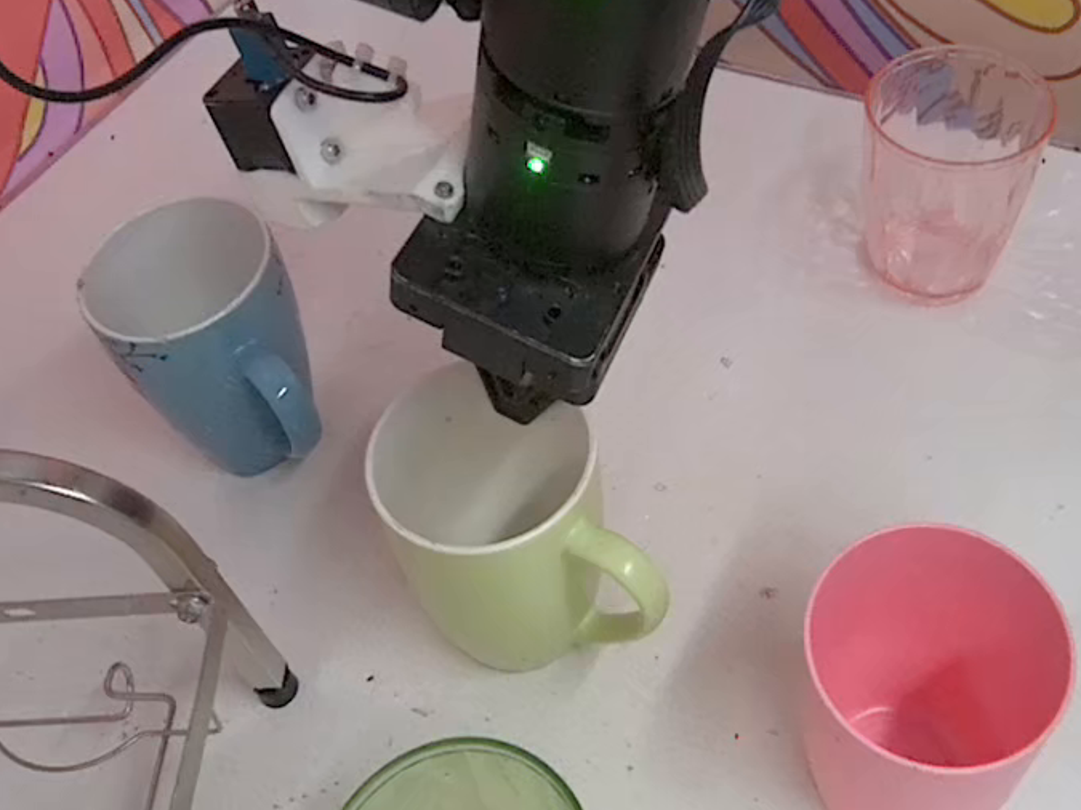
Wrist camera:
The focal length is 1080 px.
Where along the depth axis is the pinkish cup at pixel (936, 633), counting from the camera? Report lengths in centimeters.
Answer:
From the viewpoint of this photo, the pinkish cup at pixel (936, 633) is 38.0 cm away.
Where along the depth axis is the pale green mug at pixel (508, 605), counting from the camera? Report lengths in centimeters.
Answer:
From the viewpoint of this photo, the pale green mug at pixel (508, 605) is 39.9 cm away.
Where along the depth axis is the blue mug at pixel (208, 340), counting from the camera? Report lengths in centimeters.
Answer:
From the viewpoint of this photo, the blue mug at pixel (208, 340) is 43.2 cm away.
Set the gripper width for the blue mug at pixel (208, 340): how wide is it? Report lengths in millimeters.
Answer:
For the blue mug at pixel (208, 340), the width is 72 mm.
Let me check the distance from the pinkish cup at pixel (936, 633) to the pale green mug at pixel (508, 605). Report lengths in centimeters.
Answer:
The 3D distance between the pinkish cup at pixel (936, 633) and the pale green mug at pixel (508, 605) comes to 15.4 cm.
